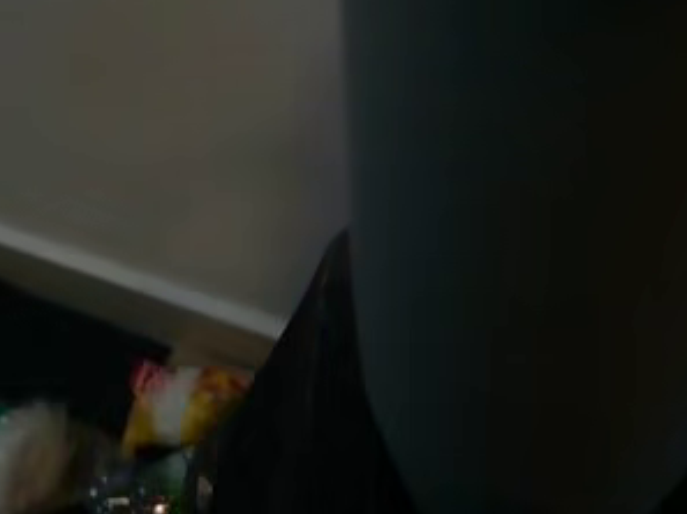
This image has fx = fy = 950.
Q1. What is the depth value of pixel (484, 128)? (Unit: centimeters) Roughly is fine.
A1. The depth is 5cm.

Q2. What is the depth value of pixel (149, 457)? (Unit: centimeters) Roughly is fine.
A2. The depth is 77cm.

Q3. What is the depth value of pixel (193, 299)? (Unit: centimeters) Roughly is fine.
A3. The depth is 76cm.

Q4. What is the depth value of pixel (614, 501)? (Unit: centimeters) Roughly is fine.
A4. The depth is 7cm.

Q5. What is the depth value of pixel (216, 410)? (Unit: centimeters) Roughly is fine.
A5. The depth is 75cm.

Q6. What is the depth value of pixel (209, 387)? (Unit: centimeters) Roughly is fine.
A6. The depth is 77cm.

